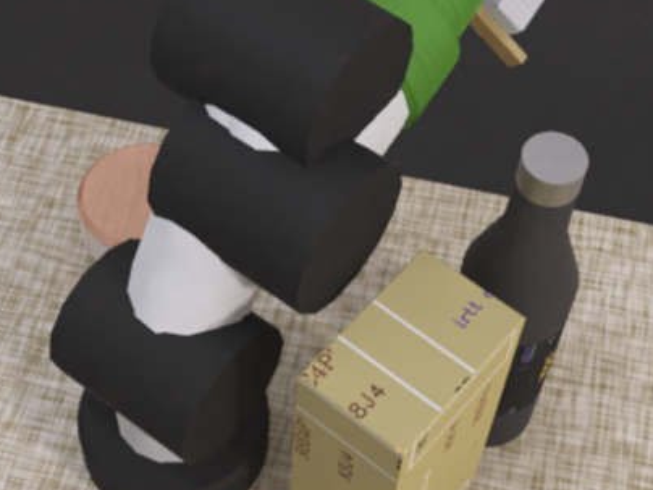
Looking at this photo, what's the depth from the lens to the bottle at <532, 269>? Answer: About 66.1 cm.
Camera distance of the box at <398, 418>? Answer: About 60.7 cm.
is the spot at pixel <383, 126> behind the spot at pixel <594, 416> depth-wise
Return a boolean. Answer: False
